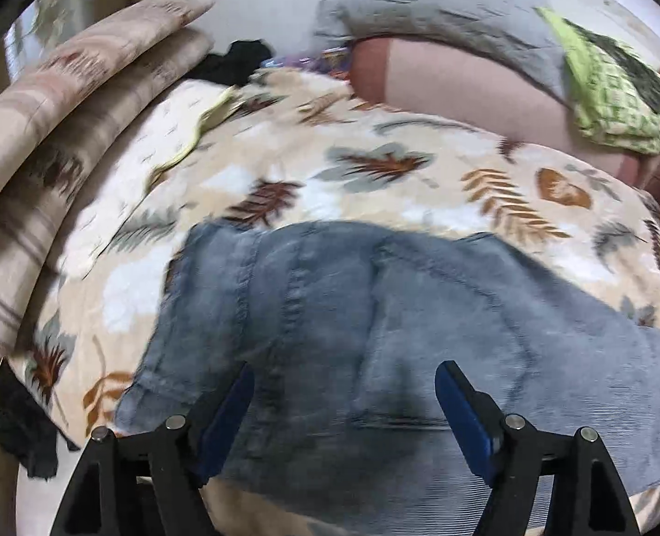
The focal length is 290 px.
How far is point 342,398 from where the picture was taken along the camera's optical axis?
136mm

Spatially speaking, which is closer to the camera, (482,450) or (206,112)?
(482,450)

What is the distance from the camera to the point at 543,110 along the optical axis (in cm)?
41.4

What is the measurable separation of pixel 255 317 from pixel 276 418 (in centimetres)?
6.0

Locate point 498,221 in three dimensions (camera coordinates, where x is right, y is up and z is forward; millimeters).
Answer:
(188, 55, 277)

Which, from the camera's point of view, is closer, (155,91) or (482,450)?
(482,450)

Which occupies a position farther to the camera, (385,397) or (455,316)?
(455,316)

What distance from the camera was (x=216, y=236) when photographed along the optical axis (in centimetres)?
19.9

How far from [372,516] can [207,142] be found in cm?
50.0

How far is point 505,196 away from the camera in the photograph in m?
0.310

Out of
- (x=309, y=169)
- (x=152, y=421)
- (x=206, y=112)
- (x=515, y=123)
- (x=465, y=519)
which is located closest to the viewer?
(x=465, y=519)

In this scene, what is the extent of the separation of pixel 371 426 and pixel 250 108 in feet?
1.864

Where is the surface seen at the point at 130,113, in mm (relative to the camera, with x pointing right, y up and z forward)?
(-300, 238, 305)

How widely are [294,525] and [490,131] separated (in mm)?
693

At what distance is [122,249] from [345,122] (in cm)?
38.1

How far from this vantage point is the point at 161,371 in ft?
0.475

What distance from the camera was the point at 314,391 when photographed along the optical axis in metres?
0.139

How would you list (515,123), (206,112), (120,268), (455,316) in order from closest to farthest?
1. (455,316)
2. (120,268)
3. (206,112)
4. (515,123)

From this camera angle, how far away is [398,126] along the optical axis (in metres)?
0.429

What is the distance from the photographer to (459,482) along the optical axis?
10.9cm

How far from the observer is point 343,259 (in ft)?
0.589

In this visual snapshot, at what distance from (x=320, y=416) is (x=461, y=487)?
0.089 meters

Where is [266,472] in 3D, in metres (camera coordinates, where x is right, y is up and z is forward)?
(-0.034, -0.103, 0.116)
